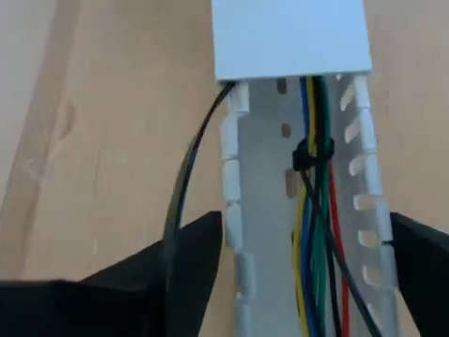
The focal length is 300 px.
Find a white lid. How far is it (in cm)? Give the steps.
Position in the image: (290, 37)
Edges: (213, 40), (367, 32)
Size in pixels = √((367 − 213)² + (40 − 32)²) = 154 px
Actual size ≈ 5.1 cm
Depth = focal length × actual size ÷ size in pixels = 300 × 5.1 ÷ 154 = 9.9 cm
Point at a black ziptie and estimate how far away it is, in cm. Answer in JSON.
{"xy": [310, 159], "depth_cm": 12.1}
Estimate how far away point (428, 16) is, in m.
0.175
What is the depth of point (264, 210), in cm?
14.7
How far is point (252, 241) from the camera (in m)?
0.144
